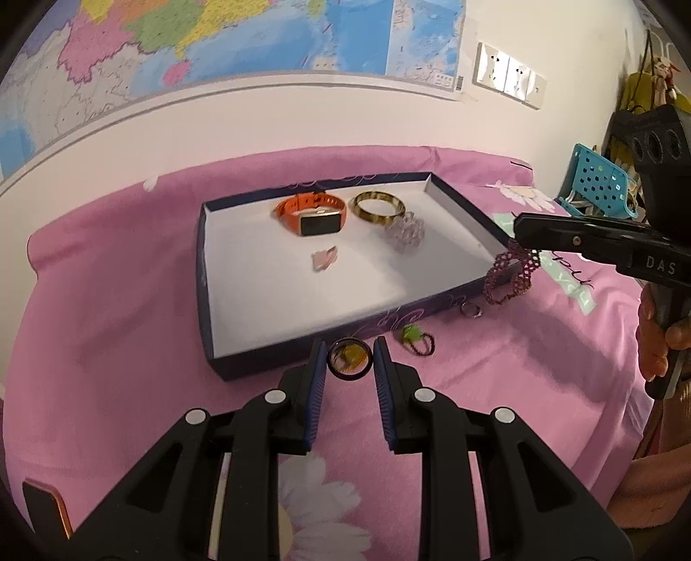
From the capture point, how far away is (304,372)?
9.4 cm

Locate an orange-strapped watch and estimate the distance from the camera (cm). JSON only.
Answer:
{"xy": [312, 215], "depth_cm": 24.5}

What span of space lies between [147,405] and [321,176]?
0.33m

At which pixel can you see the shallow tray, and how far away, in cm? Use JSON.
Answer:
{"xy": [207, 302], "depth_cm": 16.8}

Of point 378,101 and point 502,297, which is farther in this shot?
point 378,101

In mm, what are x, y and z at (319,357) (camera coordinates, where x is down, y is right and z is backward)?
(32, -12, -104)

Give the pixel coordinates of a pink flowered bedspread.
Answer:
(108, 345)

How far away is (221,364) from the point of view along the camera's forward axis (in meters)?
0.14

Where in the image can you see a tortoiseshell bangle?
(379, 208)

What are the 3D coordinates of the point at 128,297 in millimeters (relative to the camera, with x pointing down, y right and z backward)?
(18, -206, -185)

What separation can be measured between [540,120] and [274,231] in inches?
26.56

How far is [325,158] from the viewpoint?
1.114ft

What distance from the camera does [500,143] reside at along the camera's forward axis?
0.46 metres

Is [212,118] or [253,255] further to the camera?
[212,118]

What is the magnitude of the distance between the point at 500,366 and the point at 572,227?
0.391 ft

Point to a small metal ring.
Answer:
(470,310)

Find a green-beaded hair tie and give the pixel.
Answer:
(414, 339)

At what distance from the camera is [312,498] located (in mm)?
109

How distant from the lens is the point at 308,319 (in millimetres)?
193

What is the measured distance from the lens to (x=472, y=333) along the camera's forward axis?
198 millimetres

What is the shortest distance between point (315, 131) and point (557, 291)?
0.38m

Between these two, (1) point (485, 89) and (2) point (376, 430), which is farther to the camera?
(1) point (485, 89)

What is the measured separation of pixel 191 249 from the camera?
23.8cm
